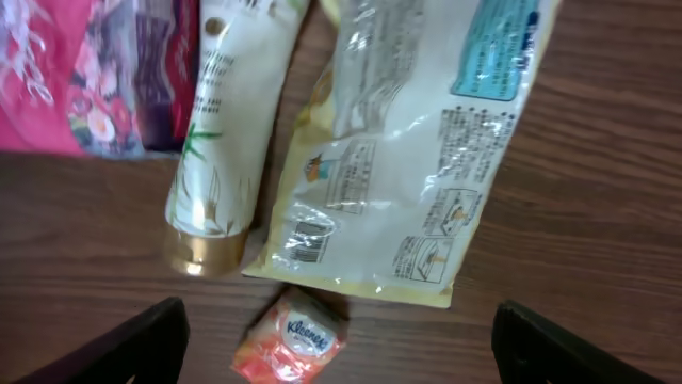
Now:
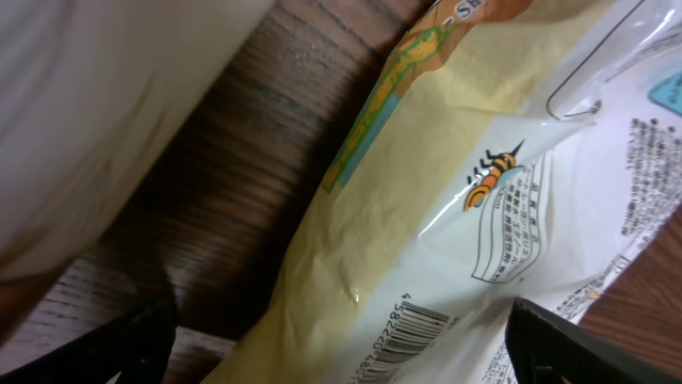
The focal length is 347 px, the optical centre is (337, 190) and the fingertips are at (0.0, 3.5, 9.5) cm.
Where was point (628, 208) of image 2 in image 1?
[439, 162]
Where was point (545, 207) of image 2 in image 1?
[375, 172]
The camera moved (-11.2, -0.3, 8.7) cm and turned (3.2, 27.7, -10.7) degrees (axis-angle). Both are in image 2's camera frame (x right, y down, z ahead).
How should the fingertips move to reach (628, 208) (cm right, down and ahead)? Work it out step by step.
In image 1: (439, 162)
Lens distortion: small
Corrected for the turn = (439, 162) rotated by (-3.2, -27.7, 10.7) degrees = (270, 185)
Disparity in x = 270 - 628 = -358 px
Pixels from centre = 270 - 337 = -67 px
Depth = (focal length * move right - pixels from centre * move ahead) / disparity = (347 * (-11.2) - (-67) * 8.7) / (-358) = (-3886.4 - (-582.9)) / (-358) = -3303.5 / (-358) = 9.2 cm
Right of the camera = (x - centre x) * depth / focal length = (628 - 337) * 9.2 / 347 = 7.7 cm
Down from the camera = (y - centre y) * depth / focal length = (208 - 190) * 9.2 / 347 = 0.5 cm
Offset = (right, down, depth) - fingertips = (7.7, 0.5, 9.2) - (0.0, 3.5, 9.5) = (7.7, -3.0, -0.3) cm
Would the fingertips close on that exact spot? no
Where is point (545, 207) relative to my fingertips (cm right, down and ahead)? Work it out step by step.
In image 1: (375, 172)
Lens distortion: small
Corrected for the turn = (375, 172) rotated by (-3.2, -27.7, 10.7) degrees = (203, 182)
Disparity in x = 203 - 545 = -342 px
Pixels from centre = 203 - 337 = -134 px
Depth = (focal length * move right - pixels from centre * move ahead) / disparity = (347 * (-11.2) - (-134) * 8.7) / (-342) = (-3886.4 - (-1165.8)) / (-342) = -2720.6 / (-342) = 8.0 cm
Right of the camera = (x - centre x) * depth / focal length = (545 - 337) * 8.0 / 347 = 4.8 cm
Down from the camera = (y - centre y) * depth / focal length = (207 - 190) * 8.0 / 347 = 0.4 cm
Offset = (right, down, depth) - fingertips = (4.8, 0.4, 8.0) - (0.0, 3.5, 9.5) = (4.8, -3.1, -1.5) cm
Would the fingertips close on that exact spot? no
